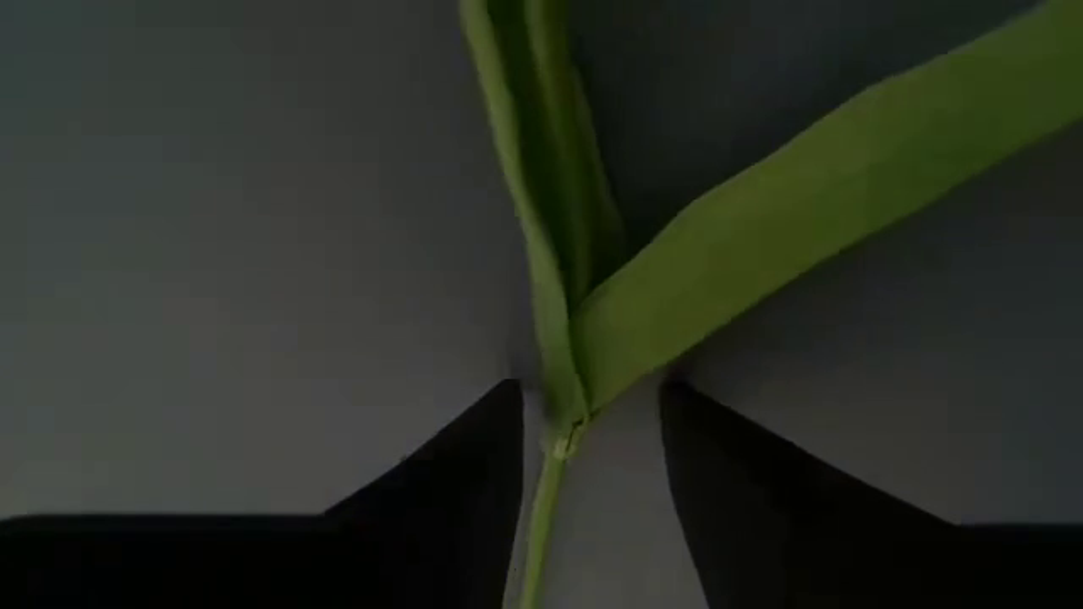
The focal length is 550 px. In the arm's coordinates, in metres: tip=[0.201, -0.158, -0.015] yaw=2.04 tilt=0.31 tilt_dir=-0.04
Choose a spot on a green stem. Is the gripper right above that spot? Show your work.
Green stem: at (550, 339)
Where the gripper would land: (599, 399)
Error right in the image ≈ -0.009 m
Error up in the image ≈ 0.020 m
Image right, in the arm's axes = (cos(yaw), sin(yaw)) = (cos(2.04), sin(2.04)) = (-0.452, 0.892)
Image up, in the arm's axes = (-sin(yaw), cos(yaw)) = (-0.892, -0.452)
Move = error right × image right + error up × image up = -0.009 × (-0.452, 0.892) + 0.020 × (-0.892, -0.452) = (-0.014, -0.017) m
Target = tip + move = (0.201, -0.158) + (-0.014, -0.017) = (0.187, -0.175) m
Length of the move = √((-0.014)² + (-0.017)²) = 0.022 m
Lined up (within 0.02 m)? 0.022 ≥ 0.02, so no
